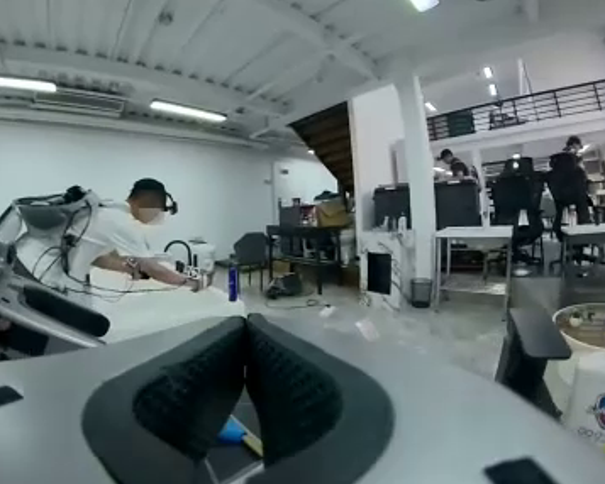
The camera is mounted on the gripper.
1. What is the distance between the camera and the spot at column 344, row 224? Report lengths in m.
4.344 m
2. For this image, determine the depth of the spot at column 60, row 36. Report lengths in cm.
137.7 cm
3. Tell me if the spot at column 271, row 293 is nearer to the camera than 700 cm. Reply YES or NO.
YES
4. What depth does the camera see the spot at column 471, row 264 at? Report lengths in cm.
317.1 cm
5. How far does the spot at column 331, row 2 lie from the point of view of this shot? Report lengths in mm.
1868 mm
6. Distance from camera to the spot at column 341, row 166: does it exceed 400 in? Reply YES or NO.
NO
